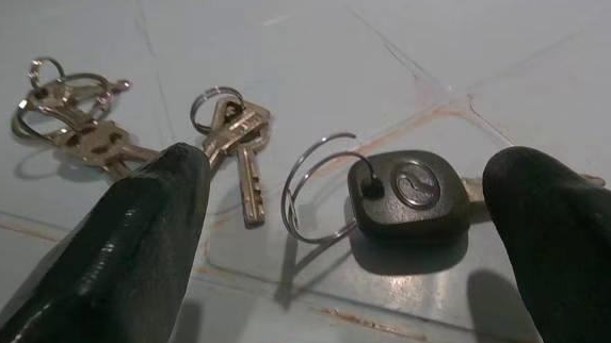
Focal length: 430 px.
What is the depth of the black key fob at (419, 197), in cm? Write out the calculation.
Actual size ≈ 3.1 cm
Edges: (350, 197), (467, 197)
Apparent size = 467 − 350 = 117 px
Distance from the camera = focal length × actual size / apparent size = 430 × 3.1 / 117 = 11.4 cm
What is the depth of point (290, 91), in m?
0.175
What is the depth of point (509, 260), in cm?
9.9
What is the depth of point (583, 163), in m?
0.132
